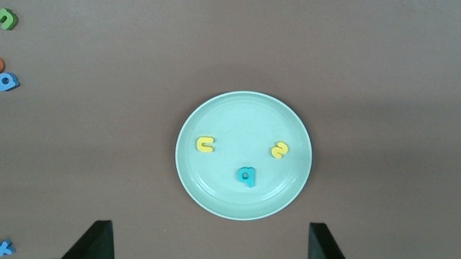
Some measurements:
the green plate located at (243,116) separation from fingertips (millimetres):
335
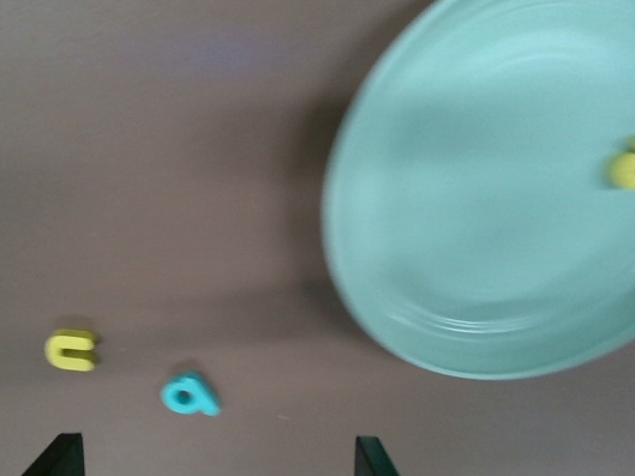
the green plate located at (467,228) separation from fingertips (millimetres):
161
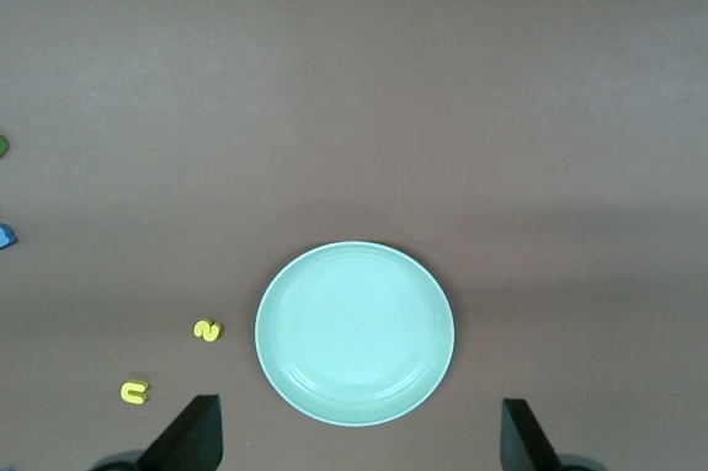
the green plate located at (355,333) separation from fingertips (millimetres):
337
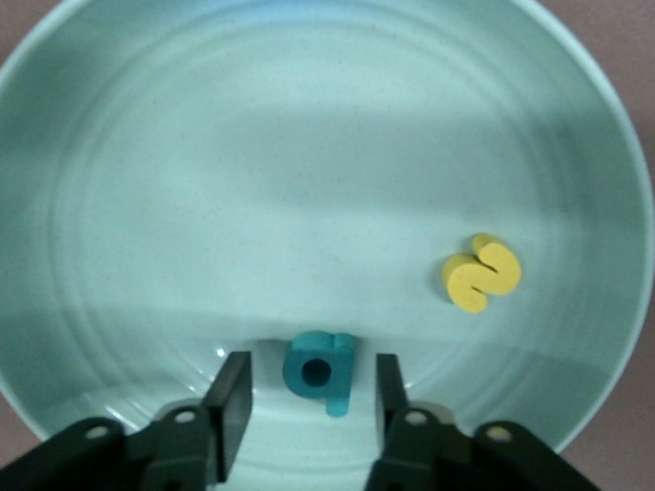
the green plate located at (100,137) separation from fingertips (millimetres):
105
